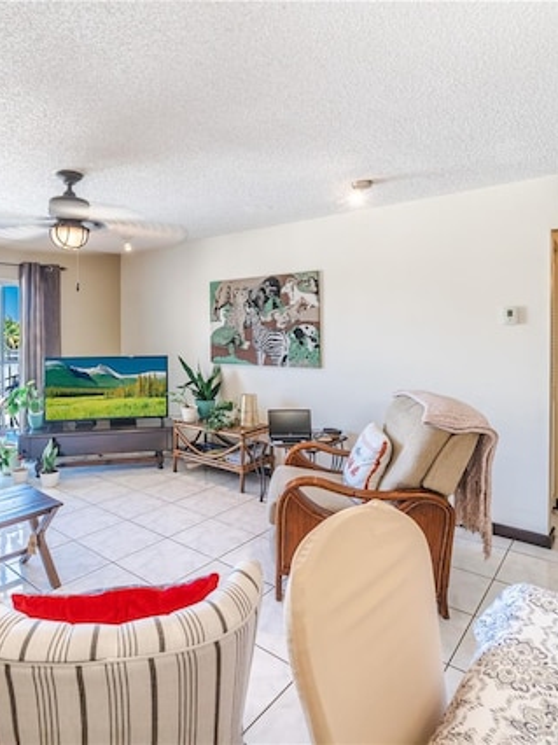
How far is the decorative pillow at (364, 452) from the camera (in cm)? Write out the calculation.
Edges: (381, 425), (352, 487)
Actual size: about 39.3 cm
Apparent size = sqrt((381 - 352)^2 + (487 - 425)^2) = 68 px
Focal length: about 450 px
Depth = focal length * actual size / apparent size = 450 * 39.3 / 68 = 260.1 cm
